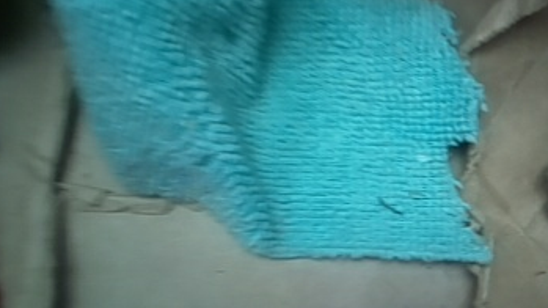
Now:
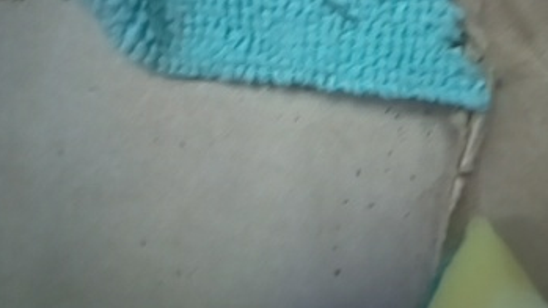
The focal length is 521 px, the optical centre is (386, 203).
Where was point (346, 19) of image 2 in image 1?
[394, 213]
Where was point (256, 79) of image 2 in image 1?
[338, 255]
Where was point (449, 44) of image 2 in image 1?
[463, 224]
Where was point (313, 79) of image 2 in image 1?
[377, 252]
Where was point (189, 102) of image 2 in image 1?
[289, 274]
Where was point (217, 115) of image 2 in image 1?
[309, 280]
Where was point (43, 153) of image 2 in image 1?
out of view
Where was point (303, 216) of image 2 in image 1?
out of view
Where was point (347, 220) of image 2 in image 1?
out of view
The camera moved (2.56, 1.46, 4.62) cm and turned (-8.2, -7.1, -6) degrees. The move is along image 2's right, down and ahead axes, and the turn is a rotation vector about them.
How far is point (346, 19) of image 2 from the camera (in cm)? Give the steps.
Same point in image 1: (394, 213)
Lens distortion: small
Corrected for the turn = (394, 213) rotated by (8.2, 7.1, 6) degrees = (462, 142)
Parallax in y = 142 - 19 = 123 px
Pixels from centre = 142 - 203 = -61 px
Depth = (focal length * move down - pixels from centre * move ahead) / parallax = (521 * 1.46 - (-61) * 4.62) / 123 = (760.66 - (-281.82)) / 123 = 1042.48 / 123 = 8.5 cm
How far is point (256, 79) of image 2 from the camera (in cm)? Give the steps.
Same point in image 1: (338, 255)
Lens distortion: small
Corrected for the turn = (338, 255) rotated by (8.2, 7.1, 6) degrees = (402, 178)
Parallax in x = 402 - 256 = 146 px
Pixels from centre = 402 - 386 = 16 px
Depth = (focal length * move right - pixels from centre * move ahead) / parallax = (521 * 2.56 - 16 * 4.62) / 146 = (1333.76 - 73.92) / 146 = 1259.84 / 146 = 8.6 cm
